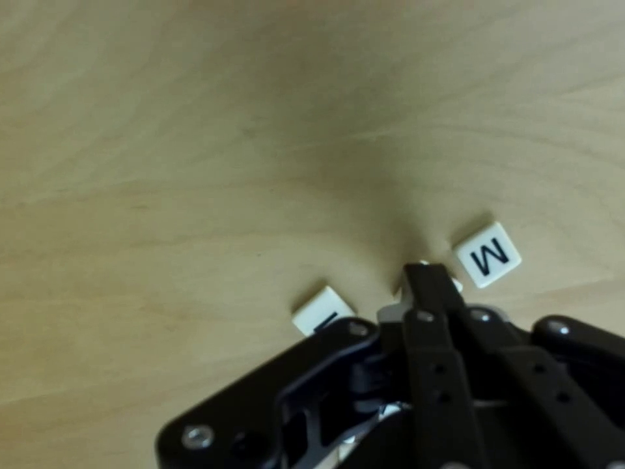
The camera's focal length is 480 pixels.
Operator: Is point (410, 26) out past 30 centimetres from the camera?
Robot: No.
Operator: In this picture, how far from the camera is point (10, 292)?
Robot: Roughly 17.2 centimetres.
Operator: Quick one: depth of point (242, 264)?
Robot: Roughly 17.1 centimetres.
Operator: Estimate the camera's range to point (122, 159).
Robot: Roughly 16.0 centimetres.
